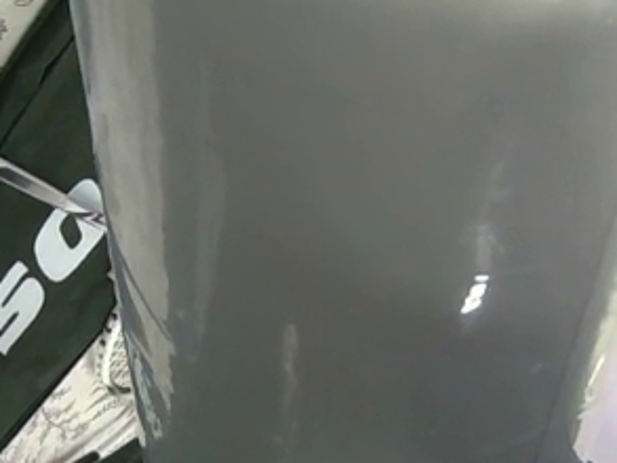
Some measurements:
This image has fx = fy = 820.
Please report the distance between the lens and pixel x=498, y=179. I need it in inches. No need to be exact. ~3 inches.
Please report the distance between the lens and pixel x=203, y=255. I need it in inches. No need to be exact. ~3 inches.
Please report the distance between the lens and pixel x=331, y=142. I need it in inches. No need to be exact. ~3 inches.
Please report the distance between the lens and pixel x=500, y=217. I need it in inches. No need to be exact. ~3 inches.
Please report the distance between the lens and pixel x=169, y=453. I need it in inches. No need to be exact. ~4 inches.
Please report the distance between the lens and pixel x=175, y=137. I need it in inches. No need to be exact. ~3 inches.
